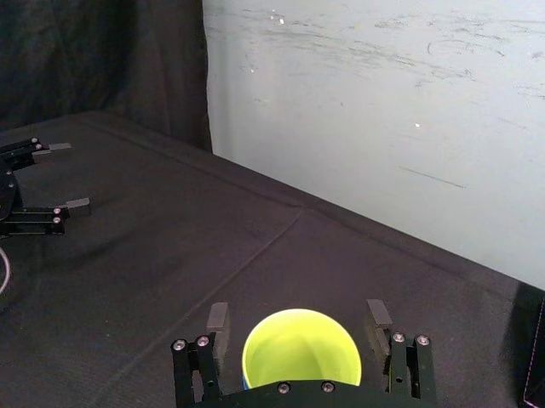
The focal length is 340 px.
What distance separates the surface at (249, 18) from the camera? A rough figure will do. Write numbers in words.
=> seventy-two centimetres
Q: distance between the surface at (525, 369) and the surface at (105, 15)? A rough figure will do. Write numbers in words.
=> eighty-four centimetres
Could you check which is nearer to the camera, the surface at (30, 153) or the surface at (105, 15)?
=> the surface at (30, 153)
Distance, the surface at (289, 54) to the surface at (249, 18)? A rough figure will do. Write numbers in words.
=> thirteen centimetres
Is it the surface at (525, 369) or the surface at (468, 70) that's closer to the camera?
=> the surface at (525, 369)
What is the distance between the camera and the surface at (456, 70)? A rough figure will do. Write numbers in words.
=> fifty-three centimetres
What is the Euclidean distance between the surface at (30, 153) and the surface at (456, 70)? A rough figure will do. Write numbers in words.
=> fifty-eight centimetres
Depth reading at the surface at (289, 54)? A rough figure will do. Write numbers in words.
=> seventy centimetres
